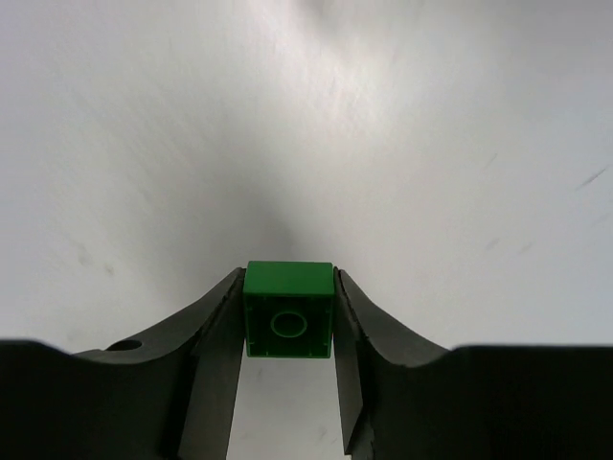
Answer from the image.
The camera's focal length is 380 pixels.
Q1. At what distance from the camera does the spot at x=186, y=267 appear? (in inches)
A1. 9.2 in

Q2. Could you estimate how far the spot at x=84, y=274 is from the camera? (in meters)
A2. 0.231 m

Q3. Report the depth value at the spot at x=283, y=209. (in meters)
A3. 0.229 m

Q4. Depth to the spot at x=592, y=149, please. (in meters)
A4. 0.231 m

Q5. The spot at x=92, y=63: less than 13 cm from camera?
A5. no

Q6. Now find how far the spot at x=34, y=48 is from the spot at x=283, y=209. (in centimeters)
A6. 15.7 cm

